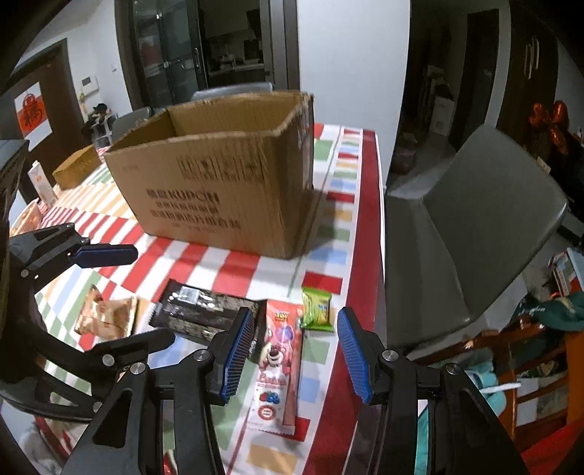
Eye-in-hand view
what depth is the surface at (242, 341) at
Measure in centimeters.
9.5 centimeters
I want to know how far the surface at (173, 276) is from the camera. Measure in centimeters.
24.7 centimeters
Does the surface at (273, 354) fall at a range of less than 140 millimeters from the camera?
No
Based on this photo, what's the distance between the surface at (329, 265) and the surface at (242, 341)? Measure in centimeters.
16.8 centimeters
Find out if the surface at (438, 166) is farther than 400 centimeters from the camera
No
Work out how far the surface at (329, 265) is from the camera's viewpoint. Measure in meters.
0.250 meters
